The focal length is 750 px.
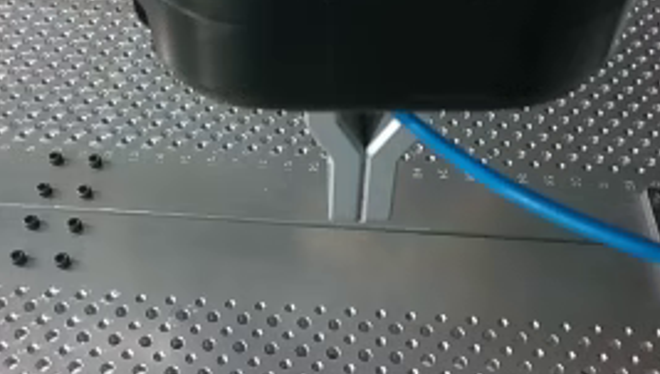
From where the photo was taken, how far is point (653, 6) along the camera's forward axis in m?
0.721

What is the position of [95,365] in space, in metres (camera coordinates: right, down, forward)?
(-0.146, 0.111, 0.468)

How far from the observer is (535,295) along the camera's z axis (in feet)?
1.691

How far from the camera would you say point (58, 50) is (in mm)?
648

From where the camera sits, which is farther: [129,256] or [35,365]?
[129,256]

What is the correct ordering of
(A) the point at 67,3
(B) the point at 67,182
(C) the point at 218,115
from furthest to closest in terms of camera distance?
(A) the point at 67,3
(C) the point at 218,115
(B) the point at 67,182

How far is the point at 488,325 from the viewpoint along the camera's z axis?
499 millimetres

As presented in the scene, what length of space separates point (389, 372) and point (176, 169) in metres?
0.222

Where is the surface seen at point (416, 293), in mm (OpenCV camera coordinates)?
(58, 72, 512)

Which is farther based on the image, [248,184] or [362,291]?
[248,184]

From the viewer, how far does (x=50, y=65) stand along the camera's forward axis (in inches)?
25.04

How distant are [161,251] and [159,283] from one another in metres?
0.026

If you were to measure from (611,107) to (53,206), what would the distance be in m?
0.452

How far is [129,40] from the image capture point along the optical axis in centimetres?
66.0

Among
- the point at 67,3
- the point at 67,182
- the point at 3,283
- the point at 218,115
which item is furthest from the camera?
the point at 67,3

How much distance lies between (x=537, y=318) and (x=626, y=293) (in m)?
0.067

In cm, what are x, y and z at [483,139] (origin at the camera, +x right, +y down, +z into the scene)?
(12.2, -3.8, 60.3)

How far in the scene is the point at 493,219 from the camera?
1.817ft

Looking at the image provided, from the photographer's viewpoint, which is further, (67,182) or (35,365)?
(67,182)

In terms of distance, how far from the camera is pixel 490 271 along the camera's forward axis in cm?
52.6

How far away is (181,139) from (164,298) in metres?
0.143

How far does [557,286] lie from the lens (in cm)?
52.1
